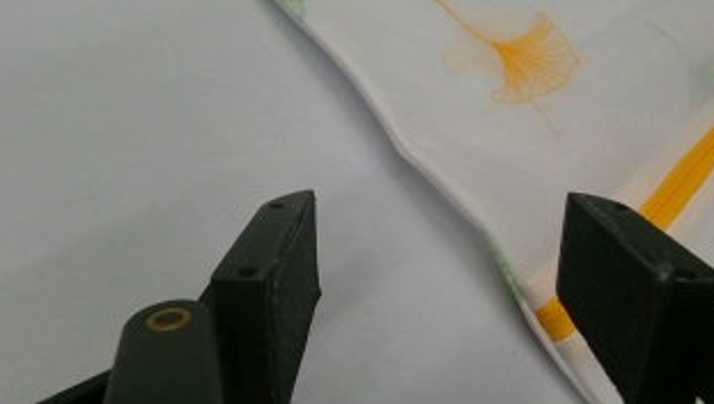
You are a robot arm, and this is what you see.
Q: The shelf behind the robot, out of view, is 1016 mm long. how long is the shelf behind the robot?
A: The shelf is 1016 mm long.
Q: Find the distance between the surface at (313, 343) and the camera.
A: Around 13.9 cm
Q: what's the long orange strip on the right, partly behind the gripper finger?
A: It looks like a zipper.
Q: What's the distance to the surface at (347, 331) from the camera position?
A: Around 14.2 cm
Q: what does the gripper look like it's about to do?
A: It looks like it's about to grab the edge of a printed fabric bag.
Q: From the camera, how far is the surface at (363, 44)?
A: Around 18.2 cm
Q: The surface at (161, 127) and the ginkgo-print cloth bag @ (641, 74): distance?
A: Around 19.1 cm
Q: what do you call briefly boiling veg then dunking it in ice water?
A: Blanching
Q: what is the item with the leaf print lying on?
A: It's lying on a plain white surface.
